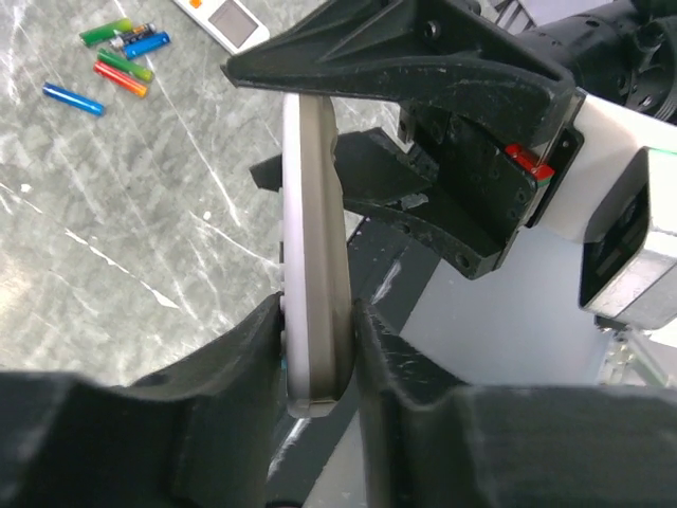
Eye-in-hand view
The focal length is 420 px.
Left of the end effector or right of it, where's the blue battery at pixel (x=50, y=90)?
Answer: left
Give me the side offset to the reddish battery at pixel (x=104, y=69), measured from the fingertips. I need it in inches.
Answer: 7.8 in left
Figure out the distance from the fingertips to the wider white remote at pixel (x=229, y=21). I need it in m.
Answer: 0.358 m
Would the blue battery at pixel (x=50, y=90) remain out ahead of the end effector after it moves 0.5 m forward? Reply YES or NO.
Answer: NO
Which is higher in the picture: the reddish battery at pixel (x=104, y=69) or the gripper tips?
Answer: the reddish battery at pixel (x=104, y=69)
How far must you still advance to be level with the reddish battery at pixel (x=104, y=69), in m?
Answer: 0.264 m
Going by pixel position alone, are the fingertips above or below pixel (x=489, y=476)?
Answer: above
